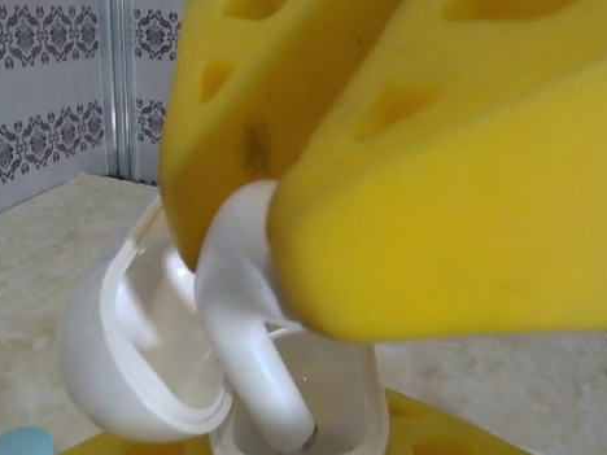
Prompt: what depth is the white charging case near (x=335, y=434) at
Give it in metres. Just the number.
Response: 0.060

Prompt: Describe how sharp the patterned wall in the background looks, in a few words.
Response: Slightly soft, but pattern visible

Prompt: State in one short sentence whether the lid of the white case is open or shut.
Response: The lid of the white case is open.

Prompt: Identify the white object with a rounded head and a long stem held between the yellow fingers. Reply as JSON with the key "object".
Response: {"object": "earbud"}

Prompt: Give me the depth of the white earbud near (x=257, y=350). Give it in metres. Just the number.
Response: 0.055

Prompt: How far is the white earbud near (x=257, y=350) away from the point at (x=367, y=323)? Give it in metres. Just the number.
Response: 0.016

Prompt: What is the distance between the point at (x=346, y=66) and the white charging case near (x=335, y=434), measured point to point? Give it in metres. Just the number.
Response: 0.043

